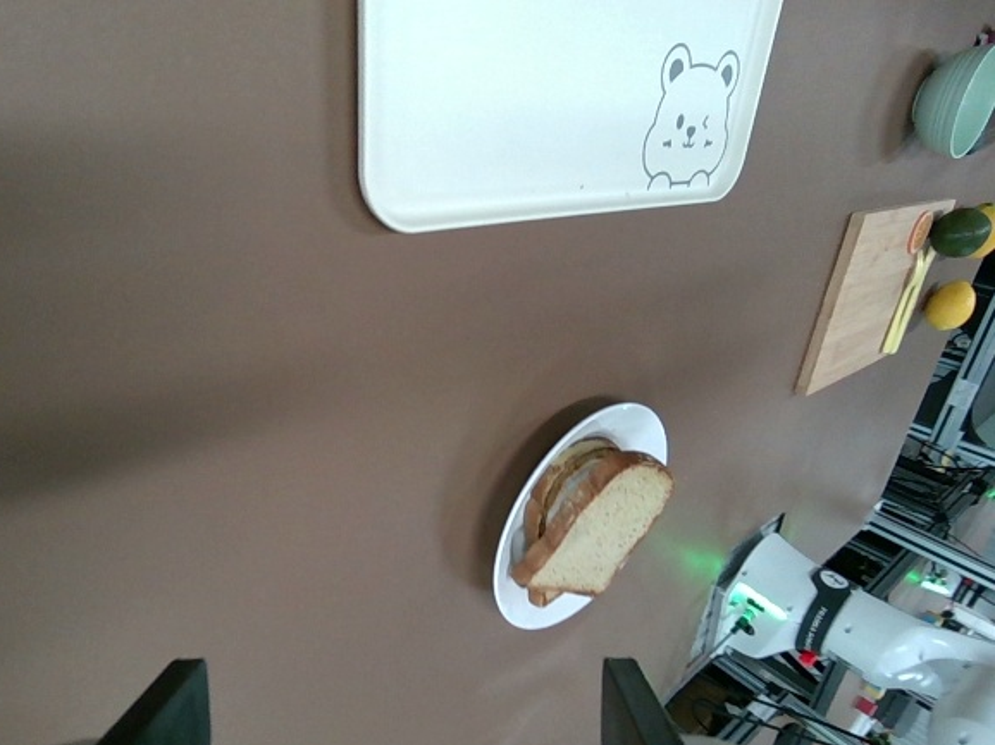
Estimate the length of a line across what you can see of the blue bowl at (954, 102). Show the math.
Actual size ≈ 10.9 cm
Edges: (953, 55), (953, 157)
Size in pixels = 157 - 55 = 102 px
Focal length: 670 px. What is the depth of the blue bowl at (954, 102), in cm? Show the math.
Distance = focal length × actual size / size in pixels = 670 × 10.9 / 102 = 71.6 cm
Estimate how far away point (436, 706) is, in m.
0.62
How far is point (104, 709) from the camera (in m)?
0.38
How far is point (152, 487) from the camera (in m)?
0.35
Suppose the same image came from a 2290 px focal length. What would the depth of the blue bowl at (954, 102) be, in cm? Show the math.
Distance = focal length × actual size / size in pixels = 2290 × 10.9 / 102 = 244.7 cm
